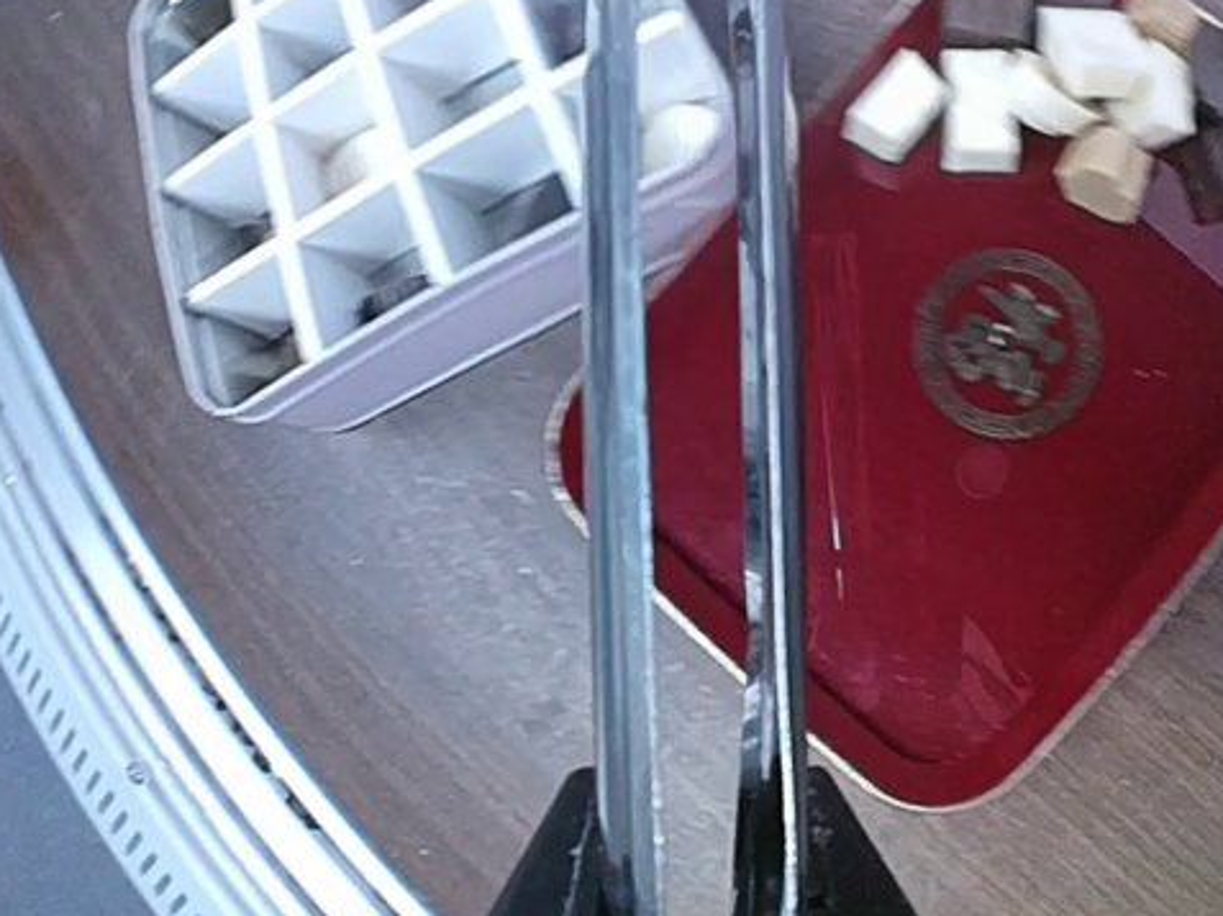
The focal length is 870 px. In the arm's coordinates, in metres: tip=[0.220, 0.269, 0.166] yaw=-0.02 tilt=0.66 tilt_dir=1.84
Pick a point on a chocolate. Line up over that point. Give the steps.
Chocolate: at (985, 16)
Spot straight below the gripper: (814, 637)
Gap right in the picture ≈ 0.062 m
Gap up in the picture ≈ 0.175 m
Picture right, in the arm's axes = (cos(yaw), sin(yaw)) = (cos(-0.02), sin(-0.02)) = (1.000, -0.020)
Picture up, in the arm's axes = (-sin(yaw), cos(yaw)) = (0.020, 1.000)
Move = gap right × picture right + gap up × picture up = 0.062 × (1.000, -0.020) + 0.175 × (0.020, 1.000) = (0.066, 0.174) m
Target = tip + move = (0.220, 0.269) + (0.066, 0.174) = (0.286, 0.443) m
Length of the move = √(0.066² + 0.174²) = 0.186 m
Lined up before the move (within 0.02 m)? 0.186 ≥ 0.02, so no
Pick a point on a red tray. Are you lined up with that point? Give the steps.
Red tray: at (990, 573)
Spot straight below the gripper: (814, 637)
Gap right in the picture ≈ 0.051 m
Gap up in the picture ≈ 0.017 m
Picture right, in the arm's axes = (cos(yaw), sin(yaw)) = (cos(-0.02), sin(-0.02)) = (1.000, -0.020)
Picture up, in the arm's axes = (-sin(yaw), cos(yaw)) = (0.020, 1.000)
Move = gap right × picture right + gap up × picture up = 0.051 × (1.000, -0.020) + 0.017 × (0.020, 1.000) = (0.051, 0.016) m
Target = tip + move = (0.220, 0.269) + (0.051, 0.016) = (0.271, 0.285) m
Length of the move = √(0.051² + 0.016²) = 0.053 m
Lined up (within 0.02 m)? 0.053 ≥ 0.02, so no
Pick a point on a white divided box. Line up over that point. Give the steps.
White divided box: at (357, 73)
Spot straight below the gripper: (814, 637)
Gap right in the picture ≈ -0.129 m
Gap up in the picture ≈ 0.170 m
Picture right, in the arm's axes = (cos(yaw), sin(yaw)) = (cos(-0.02), sin(-0.02)) = (1.000, -0.020)
Picture up, in the arm's axes = (-sin(yaw), cos(yaw)) = (0.020, 1.000)
Move = gap right × picture right + gap up × picture up = -0.129 × (1.000, -0.020) + 0.170 × (0.020, 1.000) = (-0.126, 0.173) m
Target = tip + move = (0.220, 0.269) + (-0.126, 0.173) = (0.094, 0.442) m
Length of the move = √((-0.126)² + 0.173²) = 0.214 m
Lined up before the move (within 0.02 m)? 0.214 ≥ 0.02, so no
